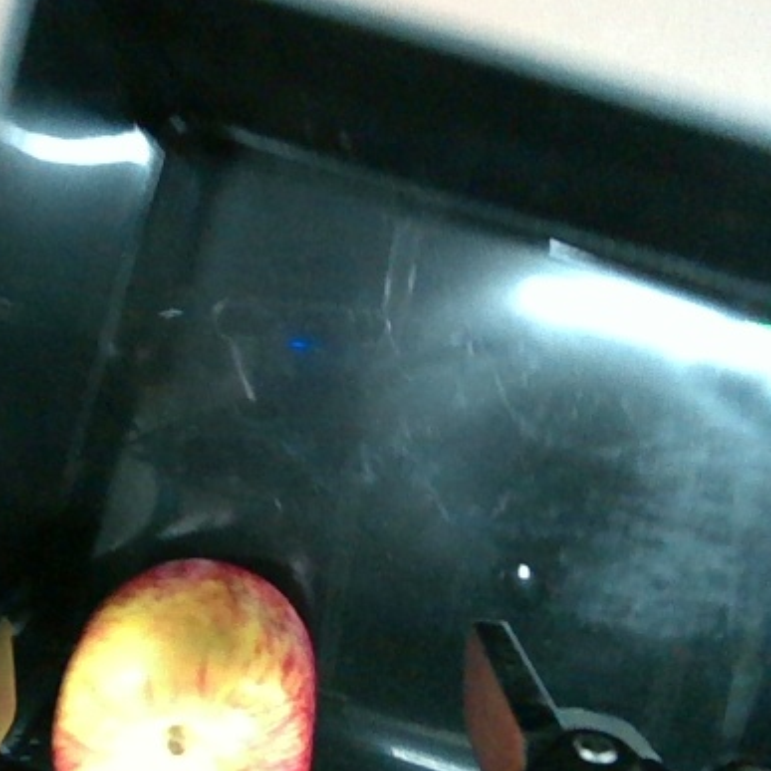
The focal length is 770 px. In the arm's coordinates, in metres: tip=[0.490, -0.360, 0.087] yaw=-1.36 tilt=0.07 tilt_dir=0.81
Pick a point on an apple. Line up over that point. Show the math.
Apple: pixel (184, 702)
Spot straight below the gripper: (255, 600)
Error right in the image ≈ -0.016 m
Error up in the image ≈ -0.018 m
Image right, in the arm's axes = (cos(yaw), sin(yaw)) = (cos(-1.36), sin(-1.36)) = (0.209, -0.978)
Image up, in the arm's axes = (-sin(yaw), cos(yaw)) = (0.978, 0.209)
Move = error right × image right + error up × image up = -0.016 × (0.209, -0.978) + (-0.018) × (0.978, 0.209) = (-0.021, 0.012) m
Goal = tip + move = (0.490, -0.360) + (-0.021, 0.012) = (0.469, -0.348) m
Distance to move = √((-0.021)² + 0.012²) = 0.024 m
Lined up already (within 0.02 m)? 0.024 ≥ 0.02, so no
